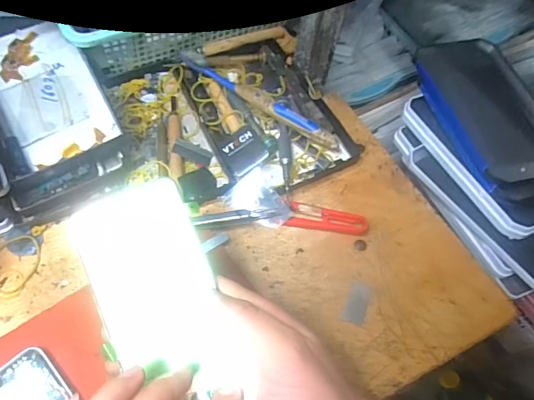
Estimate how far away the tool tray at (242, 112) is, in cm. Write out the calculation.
Edges: (90, 58), (362, 152)
Actual span ≈ 28.7 cm
Span in the image = √((362 - 90)² + (152 - 58)²) = 288 px
Focal length ≈ 400 px
Depth = focal length × actual span / span in the image = 400 × 28.7 / 288 = 39.9 cm
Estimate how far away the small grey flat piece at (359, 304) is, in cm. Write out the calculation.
Edges: (365, 284), (350, 323)
Actual span ≈ 3.6 cm
Span in the image = √((365 - 350)² + (323 - 284)²) = 42 px
Depth = focal length × actual span / span in the image = 400 × 3.6 / 42 = 34.3 cm
